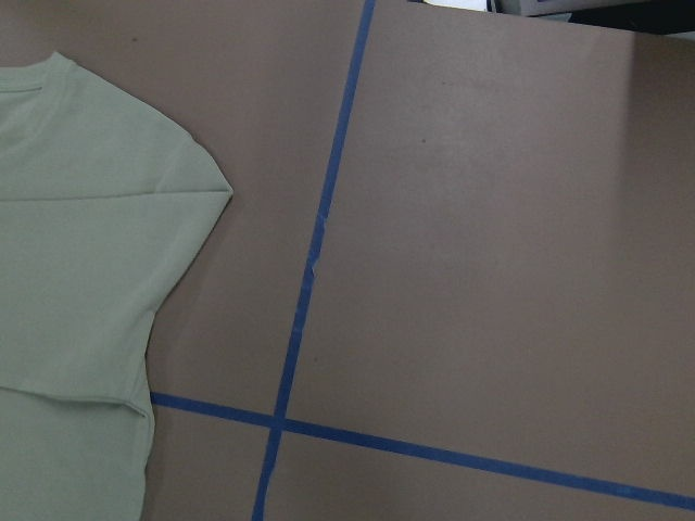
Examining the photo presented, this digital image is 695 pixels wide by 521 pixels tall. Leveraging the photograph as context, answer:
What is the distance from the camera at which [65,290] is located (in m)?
0.441

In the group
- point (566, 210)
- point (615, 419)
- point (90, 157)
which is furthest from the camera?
point (90, 157)

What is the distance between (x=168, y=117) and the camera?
46.8 cm

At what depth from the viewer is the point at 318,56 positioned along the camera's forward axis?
0.470 meters

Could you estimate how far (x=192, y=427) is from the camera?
418 mm

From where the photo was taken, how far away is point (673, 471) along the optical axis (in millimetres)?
395

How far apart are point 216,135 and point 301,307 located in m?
0.179

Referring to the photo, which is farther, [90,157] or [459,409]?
[90,157]

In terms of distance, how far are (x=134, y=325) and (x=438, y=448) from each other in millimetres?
273

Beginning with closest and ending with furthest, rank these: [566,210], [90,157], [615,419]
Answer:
[615,419] → [566,210] → [90,157]

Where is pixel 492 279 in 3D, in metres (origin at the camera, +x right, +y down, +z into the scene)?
(0.122, 0.018, 0.427)

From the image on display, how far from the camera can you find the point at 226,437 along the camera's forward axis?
1.361 ft

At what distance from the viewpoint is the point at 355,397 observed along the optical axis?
41.6 centimetres

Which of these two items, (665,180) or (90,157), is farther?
(90,157)

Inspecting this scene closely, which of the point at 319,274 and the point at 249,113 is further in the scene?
the point at 249,113

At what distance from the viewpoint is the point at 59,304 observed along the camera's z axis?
1.441ft

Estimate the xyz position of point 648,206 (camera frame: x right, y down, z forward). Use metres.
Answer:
(0.258, -0.045, 0.431)

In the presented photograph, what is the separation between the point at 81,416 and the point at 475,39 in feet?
1.578

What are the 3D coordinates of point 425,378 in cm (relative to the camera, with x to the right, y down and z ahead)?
(6.3, 9.9, 41.6)

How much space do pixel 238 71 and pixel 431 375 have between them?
0.328 metres

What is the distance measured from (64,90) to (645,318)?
56.0 centimetres

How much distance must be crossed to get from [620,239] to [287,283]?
0.943 ft

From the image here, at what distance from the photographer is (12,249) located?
450 mm
